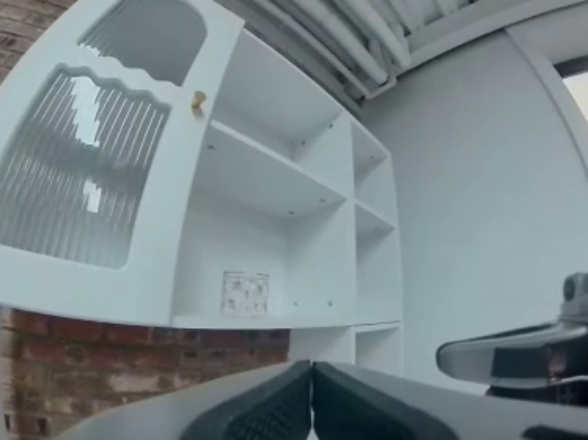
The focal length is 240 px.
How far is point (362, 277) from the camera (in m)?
0.865
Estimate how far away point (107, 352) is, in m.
0.416
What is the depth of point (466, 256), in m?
0.935
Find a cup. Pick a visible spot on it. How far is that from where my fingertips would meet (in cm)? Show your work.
Where the fingertips would meet: at (327, 354), depth ≈ 11.0 cm
Cup: at (244, 293), depth ≈ 61.5 cm
Ahead = object depth − fingertip depth = 61.5 − 11.0 = 50.5 cm
Right of the fingertips ≈ -18.7 cm
Down from the fingertips ≈ 7.5 cm
Straight-line distance = √(ahead² + right² + down²) = √(50.5² + (-18.7)² + 7.5²) = 54.4 cm
